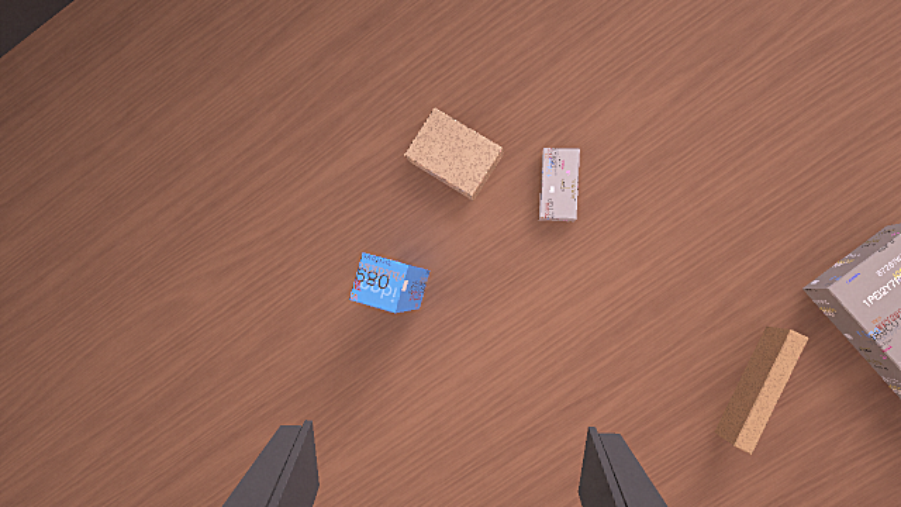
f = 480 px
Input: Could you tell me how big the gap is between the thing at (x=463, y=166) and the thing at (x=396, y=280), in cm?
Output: 6.9
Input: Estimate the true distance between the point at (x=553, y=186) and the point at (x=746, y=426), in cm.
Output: 21.9
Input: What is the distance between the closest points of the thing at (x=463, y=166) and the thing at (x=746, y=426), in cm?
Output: 24.5
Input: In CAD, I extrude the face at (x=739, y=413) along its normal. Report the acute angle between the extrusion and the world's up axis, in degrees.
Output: 90
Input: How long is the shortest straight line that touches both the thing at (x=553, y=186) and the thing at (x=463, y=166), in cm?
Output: 3.2
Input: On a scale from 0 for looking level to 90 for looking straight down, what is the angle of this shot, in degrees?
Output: 81
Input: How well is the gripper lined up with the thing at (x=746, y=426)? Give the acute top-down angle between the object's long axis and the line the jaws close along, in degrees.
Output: 64
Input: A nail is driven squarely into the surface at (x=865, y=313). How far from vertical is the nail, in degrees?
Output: 0
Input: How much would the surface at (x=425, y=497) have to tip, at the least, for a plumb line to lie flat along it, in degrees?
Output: 90
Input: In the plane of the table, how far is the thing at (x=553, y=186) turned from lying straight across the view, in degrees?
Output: 86
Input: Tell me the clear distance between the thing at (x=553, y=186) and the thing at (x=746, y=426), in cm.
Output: 16.5
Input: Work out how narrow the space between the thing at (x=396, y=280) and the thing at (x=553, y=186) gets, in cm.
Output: 10.0
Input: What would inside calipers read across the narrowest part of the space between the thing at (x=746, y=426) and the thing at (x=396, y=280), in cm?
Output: 24.8
